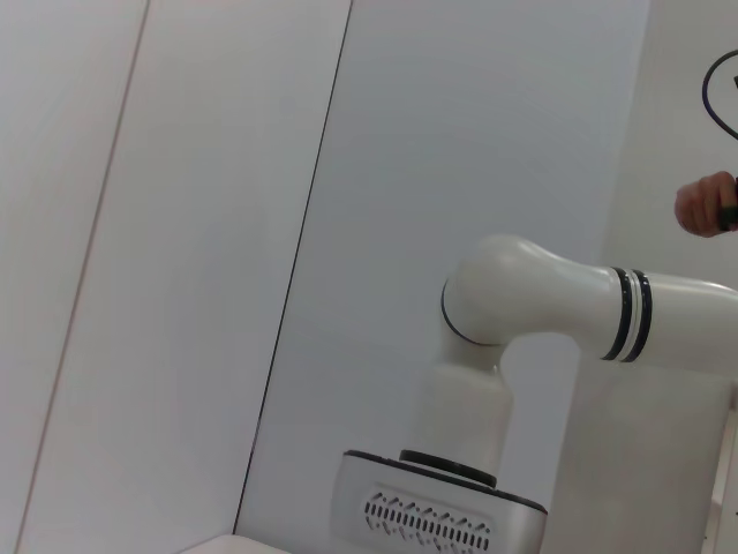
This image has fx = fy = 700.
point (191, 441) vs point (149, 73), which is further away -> Point (191, 441)
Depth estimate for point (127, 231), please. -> 62.2cm
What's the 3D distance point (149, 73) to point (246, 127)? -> 18.4cm
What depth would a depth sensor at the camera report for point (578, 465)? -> 188.4cm
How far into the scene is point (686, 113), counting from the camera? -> 189.2cm
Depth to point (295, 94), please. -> 88.2cm
